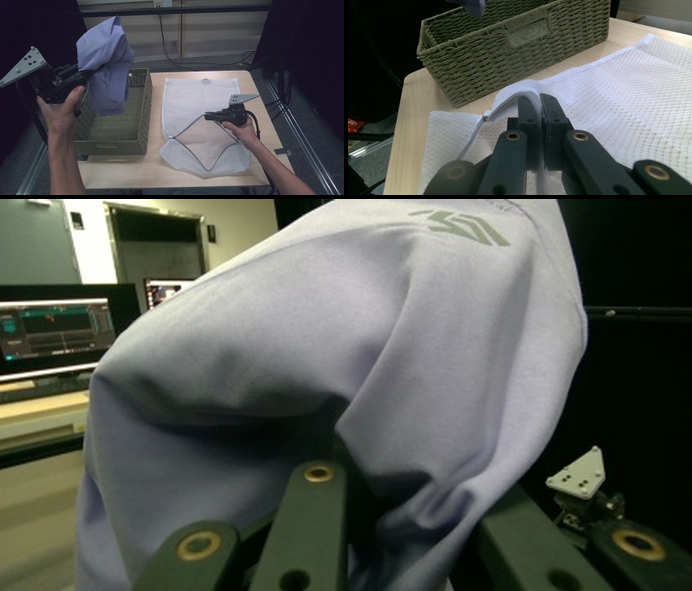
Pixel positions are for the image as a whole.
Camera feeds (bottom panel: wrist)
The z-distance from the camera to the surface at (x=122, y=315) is 1.432m.
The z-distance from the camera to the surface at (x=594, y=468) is 0.403m.
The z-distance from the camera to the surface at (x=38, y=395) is 1.173m.
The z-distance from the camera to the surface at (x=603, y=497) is 0.384m.
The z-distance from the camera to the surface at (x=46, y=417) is 1.006m.
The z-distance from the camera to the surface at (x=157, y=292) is 1.623m.
